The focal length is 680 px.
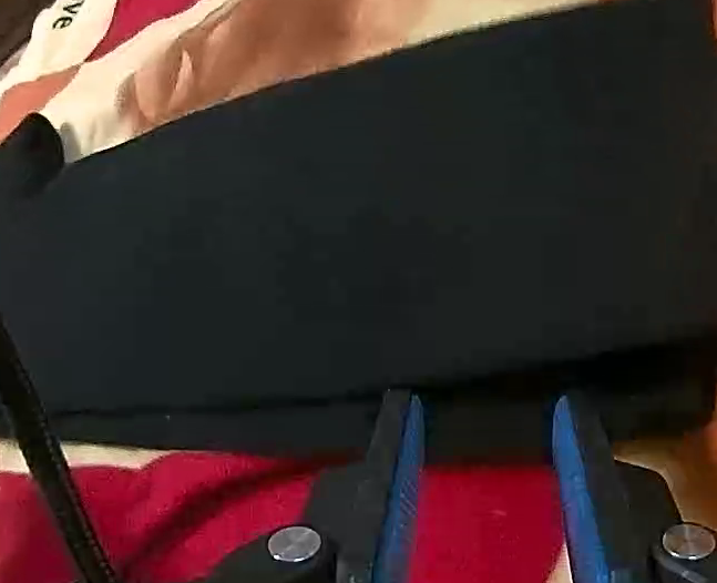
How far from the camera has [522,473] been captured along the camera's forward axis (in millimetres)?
167

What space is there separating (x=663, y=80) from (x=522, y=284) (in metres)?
0.050

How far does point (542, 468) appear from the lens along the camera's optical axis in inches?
6.49

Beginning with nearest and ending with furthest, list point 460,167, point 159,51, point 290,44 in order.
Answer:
point 460,167 < point 290,44 < point 159,51

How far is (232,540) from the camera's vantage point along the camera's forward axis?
0.669 ft

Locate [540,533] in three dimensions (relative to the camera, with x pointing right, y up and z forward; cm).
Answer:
(4.4, -6.2, 16.0)

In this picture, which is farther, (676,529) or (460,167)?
(460,167)

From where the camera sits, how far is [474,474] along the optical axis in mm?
174

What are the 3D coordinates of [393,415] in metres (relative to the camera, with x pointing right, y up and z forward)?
(0.006, -0.021, 0.114)

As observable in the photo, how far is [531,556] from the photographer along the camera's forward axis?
159 millimetres

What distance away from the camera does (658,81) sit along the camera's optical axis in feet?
0.392

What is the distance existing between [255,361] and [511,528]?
0.254 feet

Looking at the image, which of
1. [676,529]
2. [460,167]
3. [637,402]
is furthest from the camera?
[460,167]

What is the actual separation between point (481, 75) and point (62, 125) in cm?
28.0

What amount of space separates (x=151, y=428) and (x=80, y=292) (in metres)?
0.071

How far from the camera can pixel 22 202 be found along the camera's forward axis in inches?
12.31

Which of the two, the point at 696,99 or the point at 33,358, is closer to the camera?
the point at 696,99

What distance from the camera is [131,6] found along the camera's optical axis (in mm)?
390

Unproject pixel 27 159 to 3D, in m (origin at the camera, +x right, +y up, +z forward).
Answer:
(-0.173, 0.063, 0.318)

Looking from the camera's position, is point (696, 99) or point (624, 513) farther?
point (696, 99)

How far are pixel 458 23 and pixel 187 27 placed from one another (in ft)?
0.508

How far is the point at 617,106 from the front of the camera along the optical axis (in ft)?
0.396
